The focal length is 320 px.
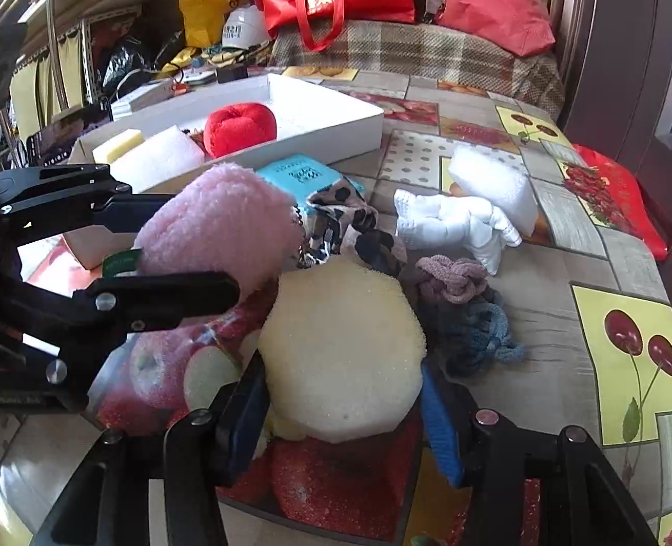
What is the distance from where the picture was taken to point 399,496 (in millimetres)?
103

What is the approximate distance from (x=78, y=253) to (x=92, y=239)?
0.61 inches

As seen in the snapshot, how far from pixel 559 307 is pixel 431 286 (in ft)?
0.333

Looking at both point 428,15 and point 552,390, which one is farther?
point 428,15

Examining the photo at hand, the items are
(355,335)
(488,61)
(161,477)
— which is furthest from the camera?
(488,61)

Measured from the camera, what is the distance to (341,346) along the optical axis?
10.8 cm

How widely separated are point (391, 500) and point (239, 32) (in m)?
1.086

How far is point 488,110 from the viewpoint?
0.429 m

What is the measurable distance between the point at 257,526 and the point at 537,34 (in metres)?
0.815

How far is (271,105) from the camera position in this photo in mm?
403

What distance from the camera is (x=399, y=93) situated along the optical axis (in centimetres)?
46.9

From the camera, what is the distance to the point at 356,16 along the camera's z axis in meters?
0.569

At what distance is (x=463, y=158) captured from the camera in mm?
170

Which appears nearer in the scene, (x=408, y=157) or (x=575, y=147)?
(x=408, y=157)

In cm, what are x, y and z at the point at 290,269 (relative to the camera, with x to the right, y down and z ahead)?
(-1.8, -0.2, 12.6)

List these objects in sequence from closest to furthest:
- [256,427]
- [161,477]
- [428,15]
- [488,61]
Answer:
[161,477], [256,427], [488,61], [428,15]

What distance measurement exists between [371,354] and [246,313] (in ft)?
0.276

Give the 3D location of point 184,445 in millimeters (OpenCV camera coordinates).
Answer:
(-39, 43, 65)

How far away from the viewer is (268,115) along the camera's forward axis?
256 millimetres

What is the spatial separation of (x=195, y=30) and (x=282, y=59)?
0.388 meters

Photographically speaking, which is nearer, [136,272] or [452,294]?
[136,272]

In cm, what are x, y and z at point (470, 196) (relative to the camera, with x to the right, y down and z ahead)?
(8.4, -4.8, 18.3)

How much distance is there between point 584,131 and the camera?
0.528m
